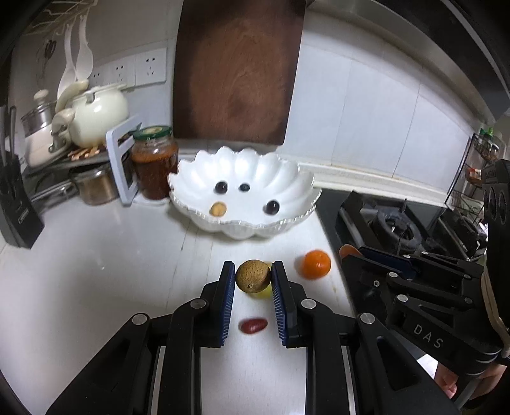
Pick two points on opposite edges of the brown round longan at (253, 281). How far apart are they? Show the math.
Actual size ≈ 2.2 cm
Edge pixels: (253, 259), (253, 294)
Apparent size = 294 − 259 = 35 px
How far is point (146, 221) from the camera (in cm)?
33.6
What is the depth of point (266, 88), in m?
0.356
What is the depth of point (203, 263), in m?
0.281
